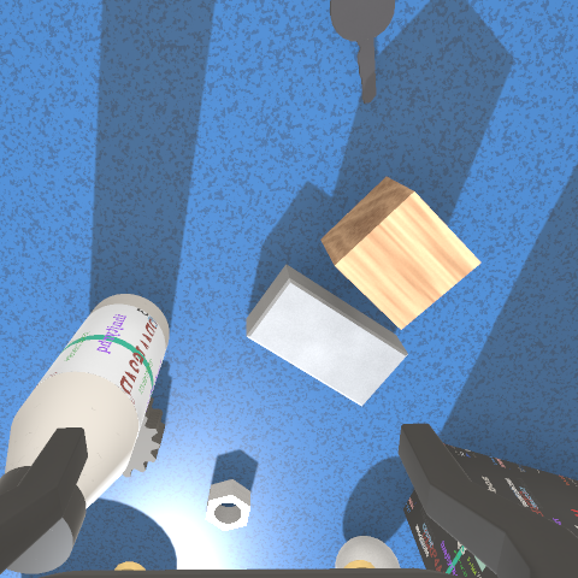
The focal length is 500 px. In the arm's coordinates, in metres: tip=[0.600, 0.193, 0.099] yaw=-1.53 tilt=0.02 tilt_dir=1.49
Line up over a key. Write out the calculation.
Key: pixel (363, 30)
Where the gripper would land: (244, 272)
Gap right in the picture ~ 0.055 m
Gap up in the picture ~ 0.113 m
Picture right, in the arm's axes = (cos(yaw), sin(yaw)) = (cos(-1.53), sin(-1.53)) = (0.041, -0.999)
Picture up, in the arm's axes = (-sin(yaw), cos(yaw)) = (0.999, 0.041)
Move = gap right * picture right + gap up * picture up = 0.055 * (0.041, -0.999) + 0.113 * (0.999, 0.041) = (0.115, -0.050) m
Goal = tip + move = (0.600, 0.193) + (0.115, -0.050) = (0.715, 0.143) m
Distance to move = sqrt(0.115**2 + (-0.050)**2) = 0.125 m
Lined up to begin with (within 0.02 m)? 0.125 >= 0.02, so no
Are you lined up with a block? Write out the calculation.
Block: pixel (324, 336)
Where the gripper would land: (244, 272)
Gap right in the picture ~ 0.040 m
Gap up in the picture ~ -0.026 m
Picture right, in the arm's axes = (cos(yaw), sin(yaw)) = (cos(-1.53), sin(-1.53)) = (0.041, -0.999)
Picture up, in the arm's axes = (-sin(yaw), cos(yaw)) = (0.999, 0.041)
Move = gap right * picture right + gap up * picture up = 0.040 * (0.041, -0.999) + (-0.026) * (0.999, 0.041) = (-0.024, -0.041) m
Goal = tip + move = (0.600, 0.193) + (-0.024, -0.041) = (0.576, 0.152) m
Distance to move = sqrt((-0.024)**2 + (-0.041)**2) = 0.048 m
Lined up (within 0.02 m)? 0.048 >= 0.02, so no
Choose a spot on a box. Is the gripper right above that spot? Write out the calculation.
Box: pixel (528, 490)
Where the gripper would land: (244, 272)
Gap right in the picture ~ 0.156 m
Gap up in the picture ~ -0.122 m
Picture right, in the arm's axes = (cos(yaw), sin(yaw)) = (cos(-1.53), sin(-1.53)) = (0.041, -0.999)
Picture up, in the arm's axes = (-sin(yaw), cos(yaw)) = (0.999, 0.041)
Move = gap right * picture right + gap up * picture up = 0.156 * (0.041, -0.999) + (-0.122) * (0.999, 0.041) = (-0.115, -0.161) m
Goal = tip + move = (0.600, 0.193) + (-0.115, -0.161) = (0.485, 0.032) m
Distance to move = sqrt((-0.115)**2 + (-0.161)**2) = 0.198 m
Lined up (within 0.02 m)? 0.198 >= 0.02, so no
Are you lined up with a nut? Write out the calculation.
Nut: pixel (228, 513)
Where the gripper would land: (244, 272)
Gap right in the picture ~ -0.014 m
Gap up in the picture ~ -0.160 m
Picture right, in the arm's axes = (cos(yaw), sin(yaw)) = (cos(-1.53), sin(-1.53)) = (0.041, -0.999)
Picture up, in the arm's axes = (-sin(yaw), cos(yaw)) = (0.999, 0.041)
Move = gap right * picture right + gap up * picture up = -0.014 * (0.041, -0.999) + (-0.160) * (0.999, 0.041) = (-0.160, 0.007) m
Goal = tip + move = (0.600, 0.193) + (-0.160, 0.007) = (0.440, 0.200) m
Distance to move = sqrt((-0.160)**2 + 0.007**2) = 0.160 m
Lined up (within 0.02 m)? 0.160 >= 0.02, so no
